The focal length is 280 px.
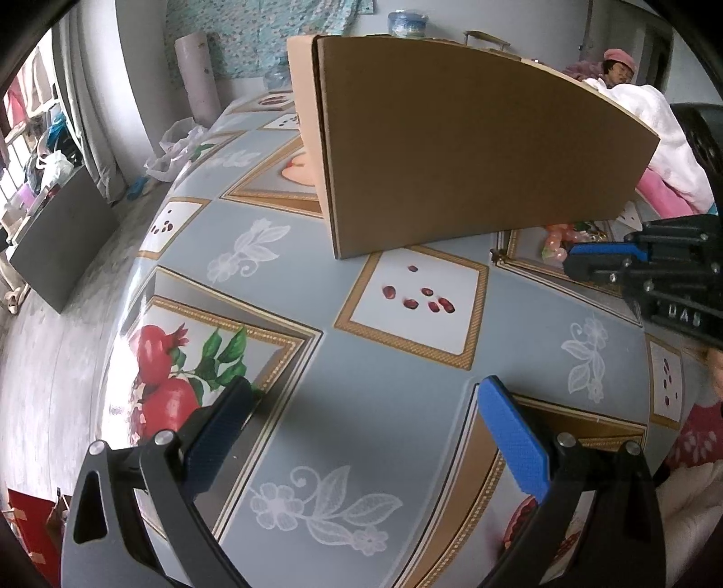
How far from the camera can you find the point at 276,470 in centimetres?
9.6

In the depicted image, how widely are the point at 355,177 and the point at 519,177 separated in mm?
94

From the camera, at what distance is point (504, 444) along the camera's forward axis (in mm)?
81

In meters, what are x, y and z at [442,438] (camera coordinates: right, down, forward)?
(0.033, 0.055, 0.102)

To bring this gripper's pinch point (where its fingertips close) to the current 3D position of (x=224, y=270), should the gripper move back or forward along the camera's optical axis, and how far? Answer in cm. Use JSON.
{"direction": "forward", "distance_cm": 2.1}

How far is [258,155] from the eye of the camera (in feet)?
0.760

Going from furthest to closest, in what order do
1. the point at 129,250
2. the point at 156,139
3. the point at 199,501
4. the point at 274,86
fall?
the point at 274,86 > the point at 156,139 > the point at 129,250 > the point at 199,501

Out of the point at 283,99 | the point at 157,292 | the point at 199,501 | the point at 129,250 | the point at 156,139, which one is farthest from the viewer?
the point at 156,139

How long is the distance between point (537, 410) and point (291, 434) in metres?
0.112

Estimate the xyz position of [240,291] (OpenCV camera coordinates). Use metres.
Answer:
(-0.068, -0.008, 0.144)

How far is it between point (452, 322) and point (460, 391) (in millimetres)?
35

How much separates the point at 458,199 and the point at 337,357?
10.1 cm

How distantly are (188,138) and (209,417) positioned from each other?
1597mm

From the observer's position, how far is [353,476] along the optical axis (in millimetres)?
95

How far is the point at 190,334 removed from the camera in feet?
0.423

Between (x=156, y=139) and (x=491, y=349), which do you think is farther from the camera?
(x=156, y=139)

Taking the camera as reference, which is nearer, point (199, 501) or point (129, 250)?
point (199, 501)

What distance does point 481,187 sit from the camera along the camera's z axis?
0.423 feet

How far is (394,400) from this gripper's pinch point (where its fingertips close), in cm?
2.4

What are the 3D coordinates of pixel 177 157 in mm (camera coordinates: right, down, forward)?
(-907, -726, 1001)

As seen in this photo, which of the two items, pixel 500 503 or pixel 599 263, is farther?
pixel 599 263

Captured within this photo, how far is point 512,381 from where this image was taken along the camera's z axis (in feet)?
0.375

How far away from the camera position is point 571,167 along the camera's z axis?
12.2 cm

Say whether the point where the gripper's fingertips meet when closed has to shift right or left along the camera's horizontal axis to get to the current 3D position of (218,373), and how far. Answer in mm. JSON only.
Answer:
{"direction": "left", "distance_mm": 69}

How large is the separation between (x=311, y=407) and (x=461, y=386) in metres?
0.066

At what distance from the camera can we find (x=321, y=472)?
96mm

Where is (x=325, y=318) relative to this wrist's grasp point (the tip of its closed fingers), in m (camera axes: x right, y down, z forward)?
(-0.018, -0.028, 0.004)
